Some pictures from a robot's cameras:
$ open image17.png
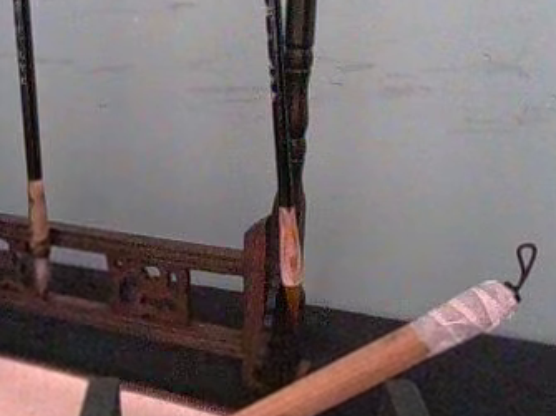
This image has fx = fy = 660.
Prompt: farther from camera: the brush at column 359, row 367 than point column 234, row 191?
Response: Nope

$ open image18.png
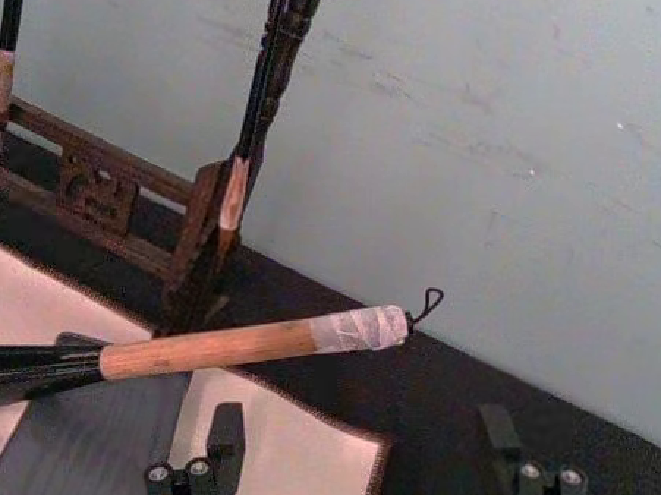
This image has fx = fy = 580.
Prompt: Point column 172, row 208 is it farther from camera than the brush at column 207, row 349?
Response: Yep

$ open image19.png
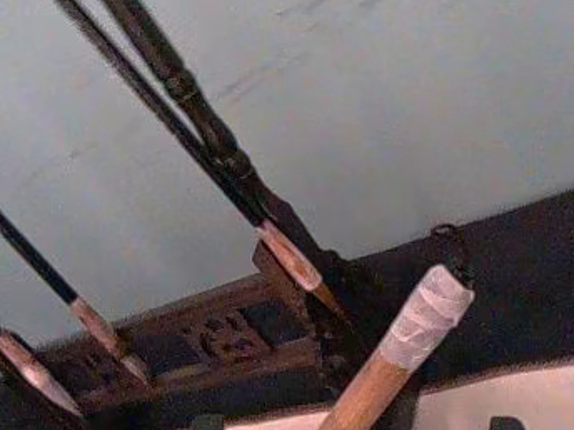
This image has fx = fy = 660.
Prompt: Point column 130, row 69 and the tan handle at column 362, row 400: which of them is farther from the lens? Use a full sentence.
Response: Of point column 130, row 69 and the tan handle at column 362, row 400, the one farther from the camera is point column 130, row 69.

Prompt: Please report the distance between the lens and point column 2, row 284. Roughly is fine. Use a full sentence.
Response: Along the camera's viewing axis, point column 2, row 284 is 695 mm out.

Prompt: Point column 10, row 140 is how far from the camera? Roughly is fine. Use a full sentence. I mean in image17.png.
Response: The camera sees point column 10, row 140 at a depth of 553 mm.

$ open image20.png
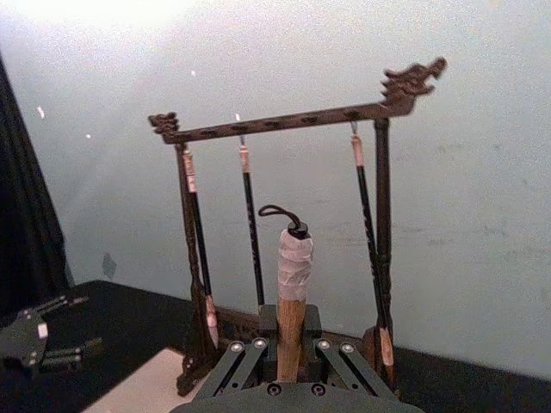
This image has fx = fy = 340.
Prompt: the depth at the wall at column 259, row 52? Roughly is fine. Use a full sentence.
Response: The z-distance from the camera to the wall at column 259, row 52 is 509 mm.

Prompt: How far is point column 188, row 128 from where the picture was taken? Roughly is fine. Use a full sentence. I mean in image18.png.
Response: From the look of it, point column 188, row 128 is 478 mm from the camera.

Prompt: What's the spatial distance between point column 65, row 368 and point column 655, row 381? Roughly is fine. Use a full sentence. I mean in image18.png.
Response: As the crow flies, point column 65, row 368 to point column 655, row 381 is 427 mm.

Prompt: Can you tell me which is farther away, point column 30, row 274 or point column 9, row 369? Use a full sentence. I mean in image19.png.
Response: Of point column 30, row 274 and point column 9, row 369, the one with the larger depth is point column 30, row 274.

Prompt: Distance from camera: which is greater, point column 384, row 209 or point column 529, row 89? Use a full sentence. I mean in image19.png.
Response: Comparing how far point column 384, row 209 and point column 529, row 89 are from the camera, the farther is point column 384, row 209.

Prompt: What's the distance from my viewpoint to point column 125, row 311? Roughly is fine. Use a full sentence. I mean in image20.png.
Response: Relative to the camera, point column 125, row 311 sits at a depth of 714 mm.

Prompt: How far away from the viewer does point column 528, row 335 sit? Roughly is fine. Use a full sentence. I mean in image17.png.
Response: From the lens, point column 528, row 335 is about 476 mm away.

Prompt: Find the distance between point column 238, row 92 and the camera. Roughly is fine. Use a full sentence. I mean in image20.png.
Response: Relative to the camera, point column 238, row 92 sits at a depth of 545 mm.

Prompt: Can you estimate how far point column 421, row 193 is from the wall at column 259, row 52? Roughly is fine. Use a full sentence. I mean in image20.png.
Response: The distance of the wall at column 259, row 52 from point column 421, row 193 is about 311 mm.

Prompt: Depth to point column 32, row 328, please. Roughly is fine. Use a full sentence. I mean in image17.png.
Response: Looking through the camera, point column 32, row 328 is about 454 mm away.

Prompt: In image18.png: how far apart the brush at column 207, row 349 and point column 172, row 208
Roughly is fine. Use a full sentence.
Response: The estimated distance from point column 172, row 208 to the brush at column 207, row 349 is 314 mm.

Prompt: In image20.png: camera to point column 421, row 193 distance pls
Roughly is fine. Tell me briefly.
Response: The depth of point column 421, row 193 is 439 mm.

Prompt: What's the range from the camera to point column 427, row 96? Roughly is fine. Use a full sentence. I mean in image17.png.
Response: The range from the camera to point column 427, row 96 is 441 mm.

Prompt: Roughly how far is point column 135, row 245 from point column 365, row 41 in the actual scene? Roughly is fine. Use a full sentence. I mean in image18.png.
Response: Point column 135, row 245 and point column 365, row 41 sit about 218 mm from each other.

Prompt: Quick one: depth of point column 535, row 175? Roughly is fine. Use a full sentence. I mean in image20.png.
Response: The estimated depth of point column 535, row 175 from the camera is 372 mm.

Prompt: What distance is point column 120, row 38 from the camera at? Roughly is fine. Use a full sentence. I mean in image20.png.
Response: The distance between the lens and point column 120, row 38 is 653 mm.

